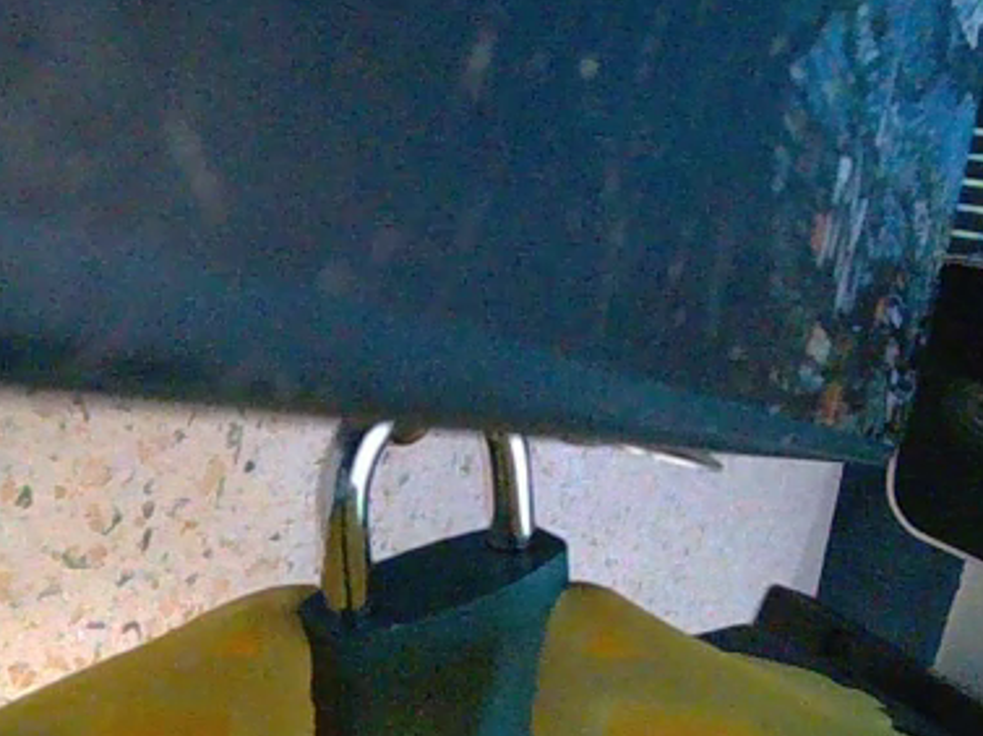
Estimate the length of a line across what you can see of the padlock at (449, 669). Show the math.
True span ≈ 1.7 cm
Edge pixels: (310, 648), (534, 683)
Span in pixels = √((534 - 310)² + (683 - 648)²) = 227 px
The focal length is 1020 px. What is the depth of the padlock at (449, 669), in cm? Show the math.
Depth = focal length · true span / span in pixels = 1020 · 1.7 / 227 = 7.6 cm
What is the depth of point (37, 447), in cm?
11.0
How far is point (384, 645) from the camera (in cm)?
7.7
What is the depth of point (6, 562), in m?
0.109
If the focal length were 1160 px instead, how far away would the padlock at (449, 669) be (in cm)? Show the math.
Depth = focal length · true span / span in pixels = 1160 · 1.7 / 227 = 8.7 cm
